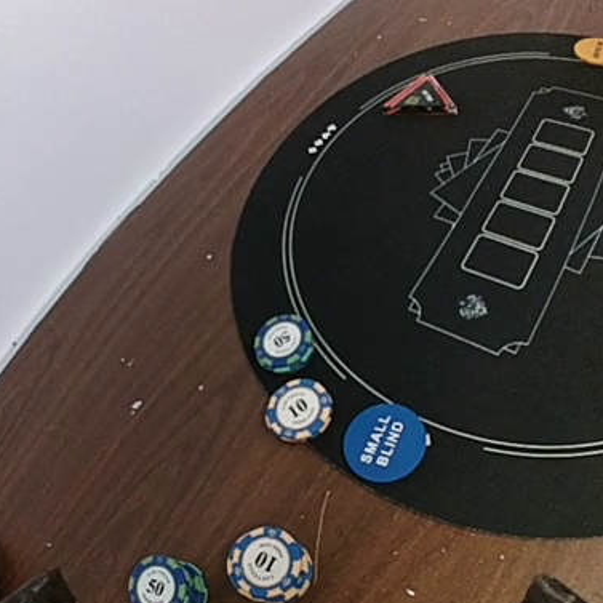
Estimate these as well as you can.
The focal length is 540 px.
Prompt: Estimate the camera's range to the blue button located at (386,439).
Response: 305mm

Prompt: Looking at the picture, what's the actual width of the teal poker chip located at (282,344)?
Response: 40mm

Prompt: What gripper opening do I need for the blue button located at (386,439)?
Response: 48mm

